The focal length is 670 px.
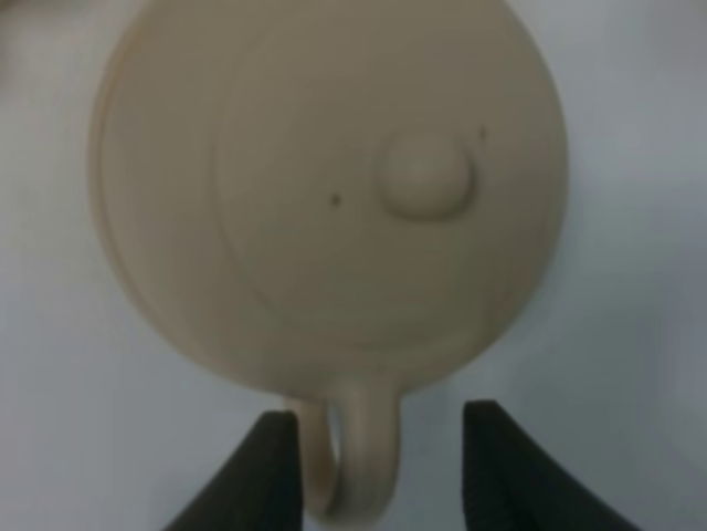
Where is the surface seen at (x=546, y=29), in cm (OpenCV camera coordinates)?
(5.1, -6.4, 18.3)

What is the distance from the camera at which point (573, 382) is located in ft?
0.662

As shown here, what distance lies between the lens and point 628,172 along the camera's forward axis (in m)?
0.196

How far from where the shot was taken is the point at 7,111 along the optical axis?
0.156m

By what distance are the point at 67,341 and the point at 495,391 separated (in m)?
0.117

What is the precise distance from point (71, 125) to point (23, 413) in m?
0.070

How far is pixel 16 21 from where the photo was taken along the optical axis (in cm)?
15.3

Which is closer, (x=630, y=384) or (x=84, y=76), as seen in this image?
(x=84, y=76)

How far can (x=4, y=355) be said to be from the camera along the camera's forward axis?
16.2 cm

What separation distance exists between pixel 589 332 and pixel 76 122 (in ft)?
0.495

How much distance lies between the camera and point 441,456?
0.195 m

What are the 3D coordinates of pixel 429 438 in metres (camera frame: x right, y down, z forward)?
(0.021, 0.049, 0.193)

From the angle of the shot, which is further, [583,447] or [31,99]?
[583,447]

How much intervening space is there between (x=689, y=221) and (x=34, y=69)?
0.182 metres

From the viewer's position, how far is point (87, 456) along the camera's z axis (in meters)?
0.170

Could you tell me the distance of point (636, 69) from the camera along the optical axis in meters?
0.193

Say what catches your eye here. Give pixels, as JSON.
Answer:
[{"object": "handle", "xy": [359, 466]}, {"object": "pot", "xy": [333, 188]}]
